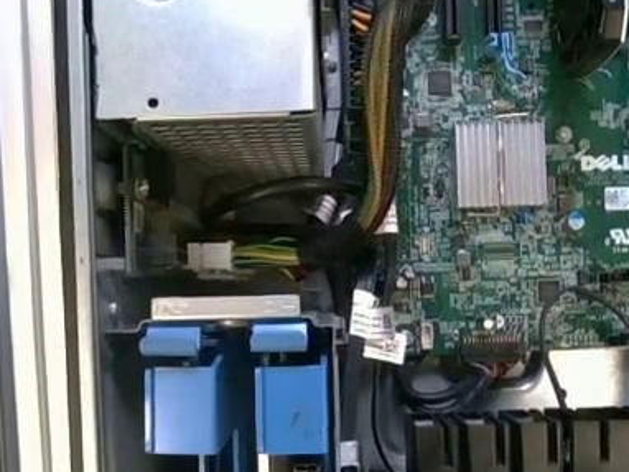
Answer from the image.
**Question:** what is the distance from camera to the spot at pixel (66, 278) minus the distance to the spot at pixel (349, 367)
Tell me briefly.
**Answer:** It's 4.0 inches farther away.

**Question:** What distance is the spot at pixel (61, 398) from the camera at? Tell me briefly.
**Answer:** About 13.9 inches.

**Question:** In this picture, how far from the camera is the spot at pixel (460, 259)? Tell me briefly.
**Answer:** I'd estimate 12.8 inches.

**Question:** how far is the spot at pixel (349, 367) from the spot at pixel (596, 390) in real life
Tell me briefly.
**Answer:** Roughly 6.1 inches.

